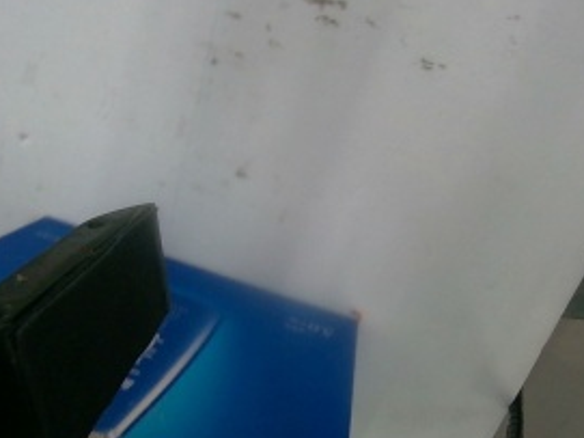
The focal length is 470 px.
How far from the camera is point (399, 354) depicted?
36.3 centimetres

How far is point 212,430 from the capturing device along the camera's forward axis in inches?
9.17

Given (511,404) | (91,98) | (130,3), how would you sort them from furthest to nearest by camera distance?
(511,404)
(91,98)
(130,3)

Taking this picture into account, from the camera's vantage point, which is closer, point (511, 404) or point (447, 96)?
point (447, 96)

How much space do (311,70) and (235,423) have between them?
0.211 m

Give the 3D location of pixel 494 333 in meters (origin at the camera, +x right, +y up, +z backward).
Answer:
(0.155, -0.088, -0.345)

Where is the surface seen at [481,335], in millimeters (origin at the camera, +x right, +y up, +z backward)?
(146, -90, -347)

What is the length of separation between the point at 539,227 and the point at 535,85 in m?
0.099

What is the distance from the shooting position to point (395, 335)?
35.8cm

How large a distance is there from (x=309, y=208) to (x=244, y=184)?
4.8 centimetres

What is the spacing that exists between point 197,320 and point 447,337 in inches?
7.35

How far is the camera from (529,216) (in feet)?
1.018

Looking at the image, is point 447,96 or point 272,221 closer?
point 447,96

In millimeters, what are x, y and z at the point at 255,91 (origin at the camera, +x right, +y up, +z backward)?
(-23, 84, -311)

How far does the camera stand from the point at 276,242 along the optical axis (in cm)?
34.6

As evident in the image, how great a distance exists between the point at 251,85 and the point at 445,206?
155 mm

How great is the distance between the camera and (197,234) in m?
0.354

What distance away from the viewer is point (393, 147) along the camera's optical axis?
30.9 centimetres

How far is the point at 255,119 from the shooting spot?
31.8 centimetres

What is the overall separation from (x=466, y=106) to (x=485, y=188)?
0.058m

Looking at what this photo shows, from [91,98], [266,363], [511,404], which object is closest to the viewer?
[266,363]

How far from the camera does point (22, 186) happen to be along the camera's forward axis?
36.2 centimetres

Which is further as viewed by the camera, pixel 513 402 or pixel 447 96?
pixel 513 402
